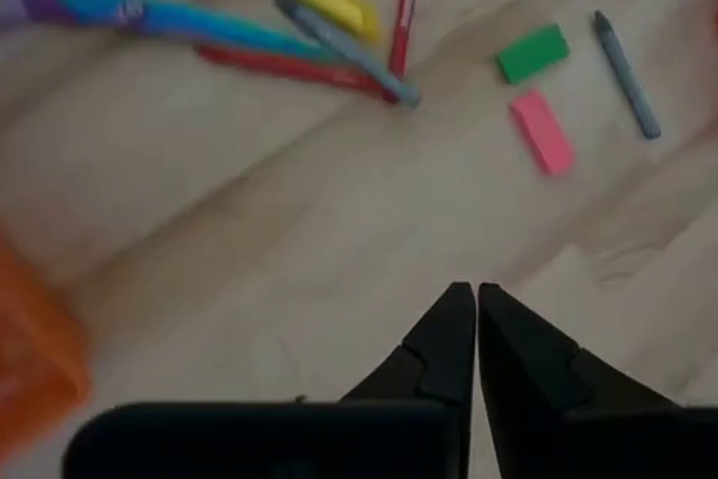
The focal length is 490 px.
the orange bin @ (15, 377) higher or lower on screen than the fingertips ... Lower
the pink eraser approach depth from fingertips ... 19.7 centimetres
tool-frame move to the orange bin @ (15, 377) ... 18.9 centimetres left; 7.8 centimetres down; 7.6 centimetres forward
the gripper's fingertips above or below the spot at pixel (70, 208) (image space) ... Below
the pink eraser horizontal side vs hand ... Right
